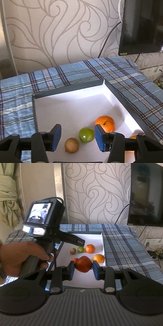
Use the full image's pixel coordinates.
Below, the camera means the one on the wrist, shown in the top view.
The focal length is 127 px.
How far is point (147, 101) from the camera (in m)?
0.29
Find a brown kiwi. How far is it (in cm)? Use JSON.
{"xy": [71, 145], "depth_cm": 18.6}
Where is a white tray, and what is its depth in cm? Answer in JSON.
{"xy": [75, 108], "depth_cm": 27.2}
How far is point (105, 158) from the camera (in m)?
0.19
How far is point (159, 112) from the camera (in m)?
0.26
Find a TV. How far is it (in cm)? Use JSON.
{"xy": [155, 22], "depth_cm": 47.8}
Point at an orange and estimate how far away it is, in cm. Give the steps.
Pixel: (105, 124)
Endpoints: (97, 117), (115, 129)
Span in pixels = √((115 - 97)² + (129 - 117)²) = 22 px
Actual span ≈ 3.6 cm
Depth = focal length × actual span / span in pixels = 127 × 3.6 / 22 = 20.8 cm
